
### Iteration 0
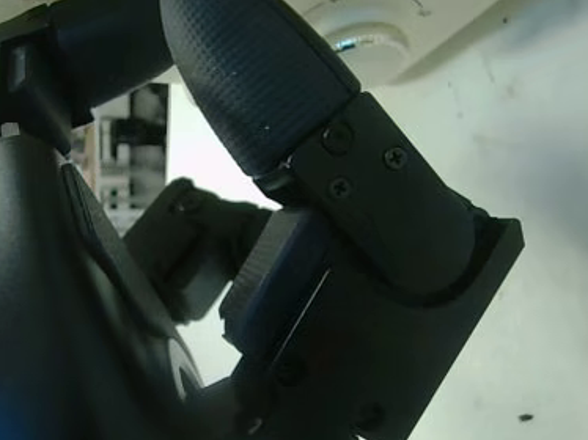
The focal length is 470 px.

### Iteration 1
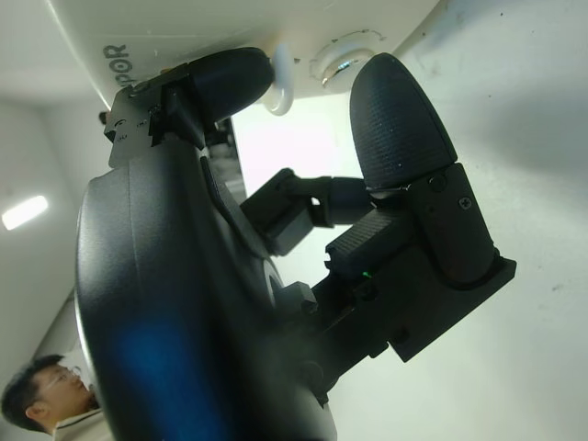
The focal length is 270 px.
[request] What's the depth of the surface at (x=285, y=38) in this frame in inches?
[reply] 5
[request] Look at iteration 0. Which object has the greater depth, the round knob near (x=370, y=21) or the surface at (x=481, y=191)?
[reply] surface at (x=481, y=191)
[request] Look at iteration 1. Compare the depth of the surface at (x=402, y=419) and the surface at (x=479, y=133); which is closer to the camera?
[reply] surface at (x=479, y=133)
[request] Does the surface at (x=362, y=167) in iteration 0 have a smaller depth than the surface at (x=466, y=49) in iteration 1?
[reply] Yes
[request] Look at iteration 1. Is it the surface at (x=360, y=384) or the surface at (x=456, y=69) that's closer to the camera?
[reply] surface at (x=456, y=69)
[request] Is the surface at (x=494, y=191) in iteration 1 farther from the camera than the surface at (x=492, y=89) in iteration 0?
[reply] No
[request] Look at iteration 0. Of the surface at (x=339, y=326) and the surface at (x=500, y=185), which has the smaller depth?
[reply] surface at (x=339, y=326)
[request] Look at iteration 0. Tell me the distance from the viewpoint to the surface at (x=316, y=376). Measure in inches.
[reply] 3
